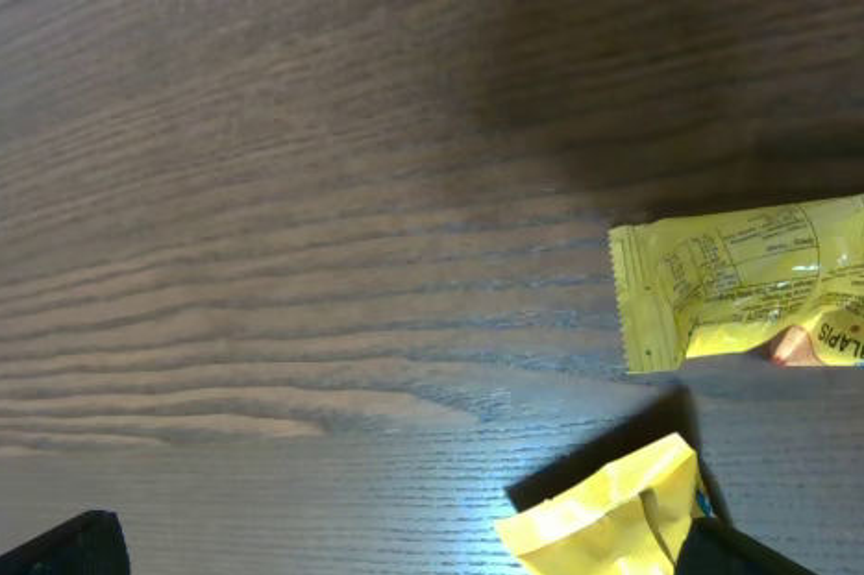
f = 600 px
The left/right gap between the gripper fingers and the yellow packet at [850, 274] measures 109 mm right.
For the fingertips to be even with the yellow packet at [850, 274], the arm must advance 64 mm.
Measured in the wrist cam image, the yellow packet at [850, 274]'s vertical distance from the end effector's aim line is 22 mm up.
